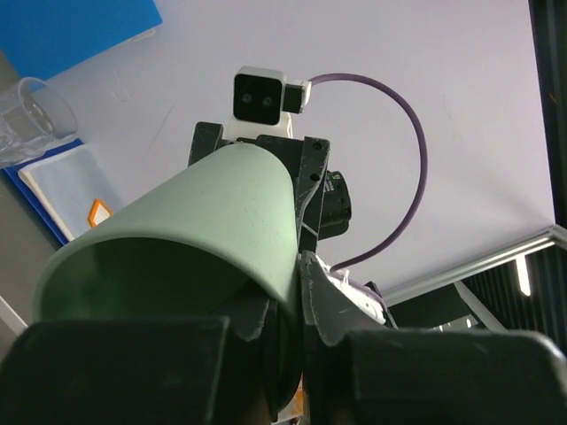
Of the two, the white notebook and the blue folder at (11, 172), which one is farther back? The white notebook
